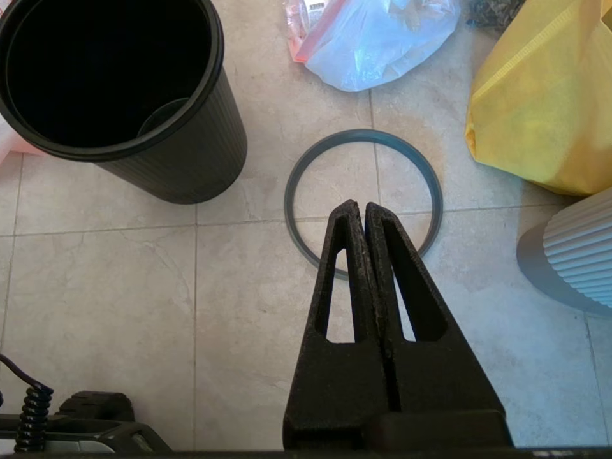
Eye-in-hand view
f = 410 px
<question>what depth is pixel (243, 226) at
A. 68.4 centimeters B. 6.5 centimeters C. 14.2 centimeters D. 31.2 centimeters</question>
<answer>A</answer>
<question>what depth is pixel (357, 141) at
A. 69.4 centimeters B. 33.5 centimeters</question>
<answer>A</answer>
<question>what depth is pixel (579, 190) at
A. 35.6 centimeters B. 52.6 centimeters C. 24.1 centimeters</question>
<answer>B</answer>
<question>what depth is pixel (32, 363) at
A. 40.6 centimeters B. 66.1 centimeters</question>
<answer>B</answer>
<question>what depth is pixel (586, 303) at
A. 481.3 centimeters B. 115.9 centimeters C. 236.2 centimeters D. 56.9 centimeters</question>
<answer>D</answer>
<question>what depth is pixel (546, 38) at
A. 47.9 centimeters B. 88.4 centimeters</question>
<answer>A</answer>
